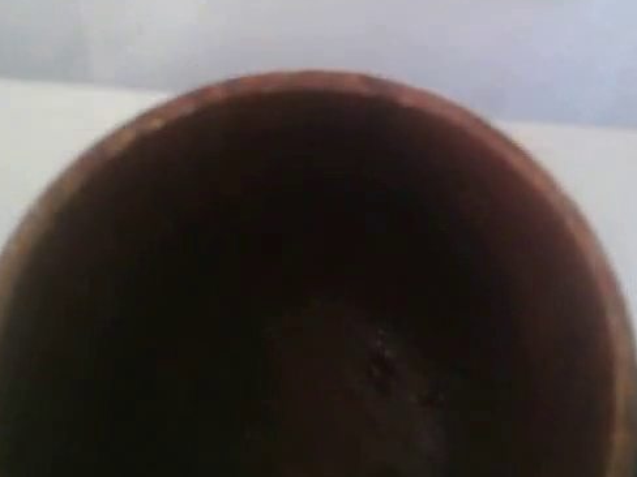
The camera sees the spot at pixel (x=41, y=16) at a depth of 0.34 m.
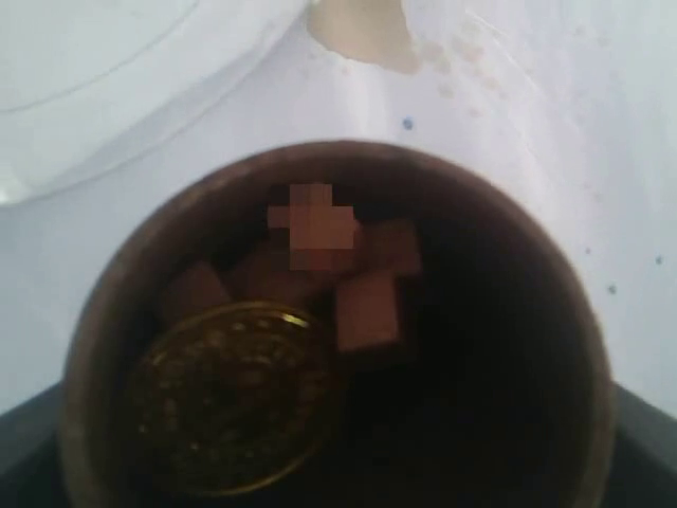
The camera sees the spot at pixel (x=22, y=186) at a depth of 0.35 m.
